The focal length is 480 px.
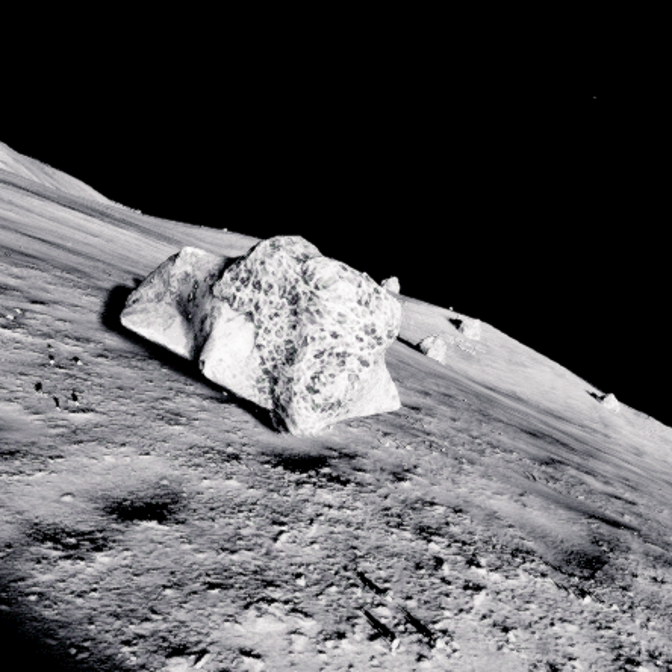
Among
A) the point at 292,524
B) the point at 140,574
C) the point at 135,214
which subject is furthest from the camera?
the point at 135,214

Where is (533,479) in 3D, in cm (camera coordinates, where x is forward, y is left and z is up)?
(553, -235, -171)

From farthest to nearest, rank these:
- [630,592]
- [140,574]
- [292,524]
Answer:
[630,592]
[292,524]
[140,574]

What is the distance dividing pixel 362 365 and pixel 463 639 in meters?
1.78

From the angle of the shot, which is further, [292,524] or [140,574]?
[292,524]

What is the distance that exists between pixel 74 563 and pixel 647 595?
362 cm

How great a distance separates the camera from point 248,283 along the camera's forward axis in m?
3.41

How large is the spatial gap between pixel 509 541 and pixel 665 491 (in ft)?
36.1

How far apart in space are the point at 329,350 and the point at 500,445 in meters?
4.85

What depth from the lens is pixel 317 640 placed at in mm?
1736

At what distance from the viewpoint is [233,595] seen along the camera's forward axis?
1832mm

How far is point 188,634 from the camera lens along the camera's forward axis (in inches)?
61.8

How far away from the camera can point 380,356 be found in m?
3.74

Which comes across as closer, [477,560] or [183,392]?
[477,560]

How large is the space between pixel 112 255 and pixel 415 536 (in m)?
11.7

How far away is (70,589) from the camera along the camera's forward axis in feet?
5.25

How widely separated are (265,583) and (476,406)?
10540mm

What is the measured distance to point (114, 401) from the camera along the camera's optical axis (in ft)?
11.0

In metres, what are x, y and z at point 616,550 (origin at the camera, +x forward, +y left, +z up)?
(3.87, -2.38, -1.82)

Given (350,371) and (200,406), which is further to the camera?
(200,406)

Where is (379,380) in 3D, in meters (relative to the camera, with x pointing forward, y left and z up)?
(3.96, -0.36, -0.39)

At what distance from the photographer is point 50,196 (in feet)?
77.5

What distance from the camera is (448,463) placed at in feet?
15.1
